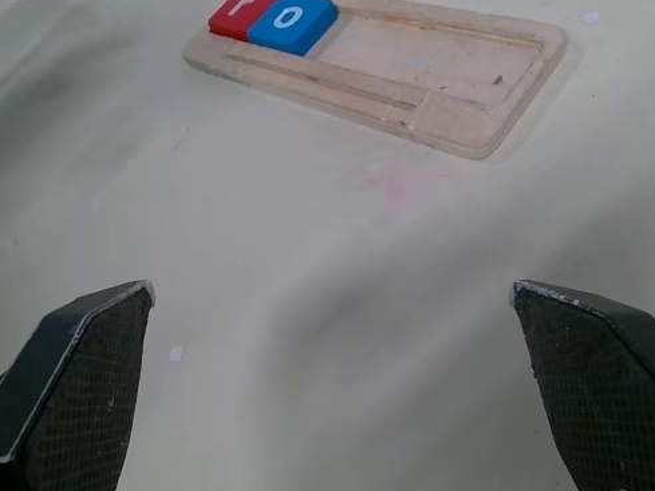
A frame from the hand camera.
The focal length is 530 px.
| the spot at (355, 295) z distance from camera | 16.4 centimetres. |
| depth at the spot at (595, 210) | 15.4 centimetres. |
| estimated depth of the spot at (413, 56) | 21.8 centimetres. |
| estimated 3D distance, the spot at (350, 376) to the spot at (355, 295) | 2.6 centimetres. |
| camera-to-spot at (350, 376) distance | 15.0 centimetres. |
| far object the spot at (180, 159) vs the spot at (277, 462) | The spot at (180, 159). |
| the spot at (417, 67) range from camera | 21.4 centimetres. |
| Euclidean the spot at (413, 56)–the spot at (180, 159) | 10.8 centimetres. |
